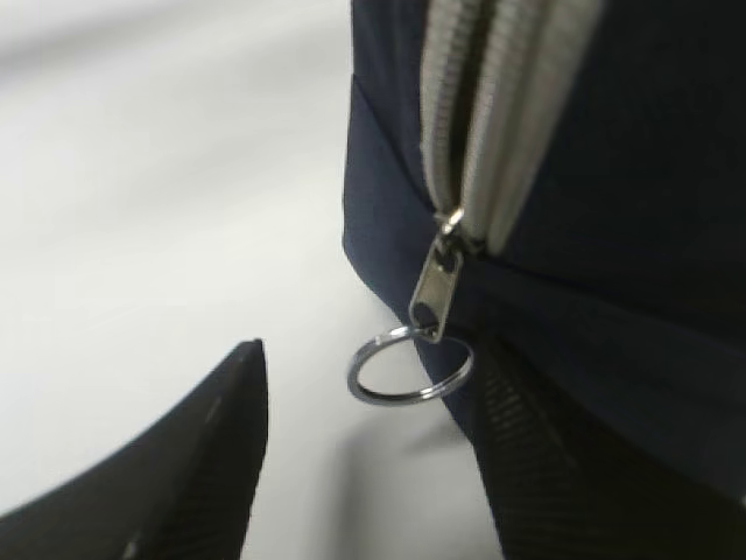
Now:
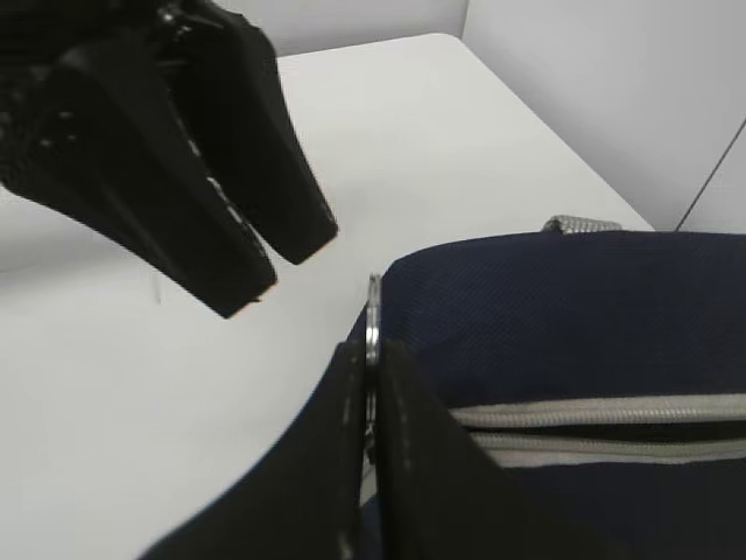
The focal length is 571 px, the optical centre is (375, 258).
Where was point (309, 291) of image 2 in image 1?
[185, 103]
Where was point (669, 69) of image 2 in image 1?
out of view
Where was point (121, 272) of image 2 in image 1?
out of view
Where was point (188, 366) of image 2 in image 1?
[13, 212]
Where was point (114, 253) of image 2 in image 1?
out of view
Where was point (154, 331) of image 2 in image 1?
out of view
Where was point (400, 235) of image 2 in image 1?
[296, 34]
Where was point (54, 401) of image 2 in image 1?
out of view
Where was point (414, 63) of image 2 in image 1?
out of view
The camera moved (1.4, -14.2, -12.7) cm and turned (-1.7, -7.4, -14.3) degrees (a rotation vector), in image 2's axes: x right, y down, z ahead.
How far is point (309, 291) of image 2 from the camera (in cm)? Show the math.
In image 1: (185, 103)
Lens distortion: small
Without the rotation = (185, 103) rotated by (1.7, 7.4, 14.3) degrees = (307, 57)
Shift in y = 57 - 291 = -234 px
Pixels from centre = 57 - 258 = -201 px
Depth = (focal length × move down - pixels from centre × move ahead) / shift = (571 × (-14.2) - (-201) × (-12.7)) / (-234) = (-8108.2 - 2552.7) / (-234) = -10660.9 / (-234) = 45.6 cm
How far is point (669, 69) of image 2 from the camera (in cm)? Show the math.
In image 1: out of view, so can't triangulate
Depth ≈ 52.0 cm
